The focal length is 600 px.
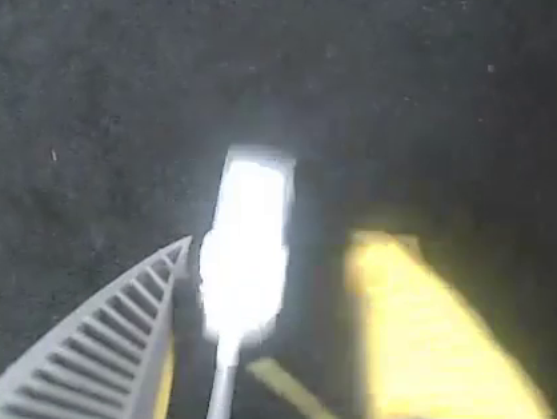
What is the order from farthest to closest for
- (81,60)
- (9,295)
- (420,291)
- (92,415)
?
(9,295) → (81,60) → (420,291) → (92,415)

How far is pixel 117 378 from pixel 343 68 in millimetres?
86

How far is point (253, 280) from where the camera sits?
12.2 cm

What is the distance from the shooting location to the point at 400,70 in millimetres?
144

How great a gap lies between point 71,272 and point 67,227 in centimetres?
1.3

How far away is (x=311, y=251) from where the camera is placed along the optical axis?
16.3 cm

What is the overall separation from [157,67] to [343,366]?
99 millimetres

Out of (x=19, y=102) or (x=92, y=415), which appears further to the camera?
(x=19, y=102)

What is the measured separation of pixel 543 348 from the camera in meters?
0.181

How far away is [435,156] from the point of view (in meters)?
0.154

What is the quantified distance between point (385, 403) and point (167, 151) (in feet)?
0.280

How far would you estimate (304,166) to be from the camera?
0.153m

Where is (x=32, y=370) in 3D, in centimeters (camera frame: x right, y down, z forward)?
(-3.6, 2.4, 9.1)

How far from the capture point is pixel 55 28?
13.5 centimetres

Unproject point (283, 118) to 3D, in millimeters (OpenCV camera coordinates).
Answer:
(1, -22, 147)

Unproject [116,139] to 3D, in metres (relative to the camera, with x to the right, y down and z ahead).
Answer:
(-0.039, -0.017, 0.146)

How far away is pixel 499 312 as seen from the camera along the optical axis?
17.5 cm

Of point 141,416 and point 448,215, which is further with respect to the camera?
point 448,215

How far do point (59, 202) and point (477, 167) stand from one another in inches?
4.18

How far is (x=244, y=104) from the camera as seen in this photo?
0.476 feet

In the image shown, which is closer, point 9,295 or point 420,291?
point 420,291

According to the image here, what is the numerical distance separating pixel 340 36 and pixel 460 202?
54 millimetres

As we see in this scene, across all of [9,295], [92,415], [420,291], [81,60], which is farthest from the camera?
[9,295]
